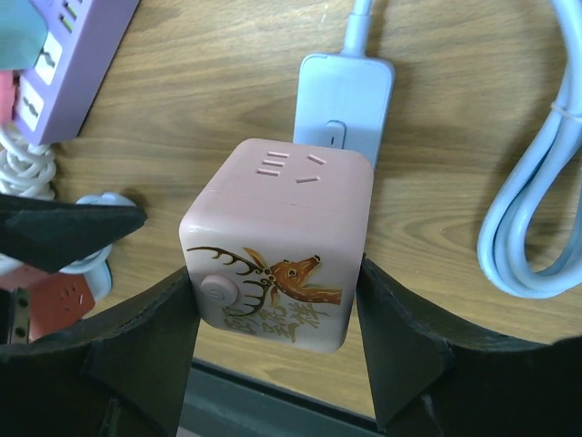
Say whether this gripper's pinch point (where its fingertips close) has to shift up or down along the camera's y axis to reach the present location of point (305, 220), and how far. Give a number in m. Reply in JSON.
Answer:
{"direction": "up", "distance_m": 0.019}

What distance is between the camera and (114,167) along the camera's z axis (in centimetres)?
29.9

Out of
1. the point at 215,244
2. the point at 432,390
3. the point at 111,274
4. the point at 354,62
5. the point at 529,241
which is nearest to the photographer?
the point at 432,390

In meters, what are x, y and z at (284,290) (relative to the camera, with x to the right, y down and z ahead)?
(-0.003, 0.022, 0.112)

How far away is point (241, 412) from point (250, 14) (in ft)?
1.242

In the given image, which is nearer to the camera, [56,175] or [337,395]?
[337,395]

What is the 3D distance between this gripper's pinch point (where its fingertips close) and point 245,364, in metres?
0.234

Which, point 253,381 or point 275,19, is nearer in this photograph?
point 275,19

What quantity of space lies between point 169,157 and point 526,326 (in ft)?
0.859

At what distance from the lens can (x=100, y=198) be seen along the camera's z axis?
0.307 meters

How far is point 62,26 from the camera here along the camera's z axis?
0.214 meters

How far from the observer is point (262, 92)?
0.703 feet

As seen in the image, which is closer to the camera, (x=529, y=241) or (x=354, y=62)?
(x=354, y=62)

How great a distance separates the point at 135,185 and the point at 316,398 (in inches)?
9.64

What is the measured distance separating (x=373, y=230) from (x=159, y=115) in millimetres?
169

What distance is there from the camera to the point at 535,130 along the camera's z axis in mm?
165

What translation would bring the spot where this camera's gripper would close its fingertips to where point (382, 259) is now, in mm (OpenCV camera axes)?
(63, 6, 82)

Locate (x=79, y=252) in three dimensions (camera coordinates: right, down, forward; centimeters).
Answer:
(-13.3, 2.0, 22.2)

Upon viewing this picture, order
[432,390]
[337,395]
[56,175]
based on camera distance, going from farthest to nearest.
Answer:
[56,175], [337,395], [432,390]

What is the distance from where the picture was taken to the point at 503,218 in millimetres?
175

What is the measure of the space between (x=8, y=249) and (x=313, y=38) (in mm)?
205

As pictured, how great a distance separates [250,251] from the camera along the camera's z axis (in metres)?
0.105

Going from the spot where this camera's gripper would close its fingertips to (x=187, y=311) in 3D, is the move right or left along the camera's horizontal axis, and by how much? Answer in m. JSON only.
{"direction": "left", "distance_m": 0.031}

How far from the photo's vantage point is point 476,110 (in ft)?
0.563

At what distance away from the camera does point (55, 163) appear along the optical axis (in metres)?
0.330

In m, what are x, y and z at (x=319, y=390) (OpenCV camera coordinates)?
(0.024, 0.149, 0.317)
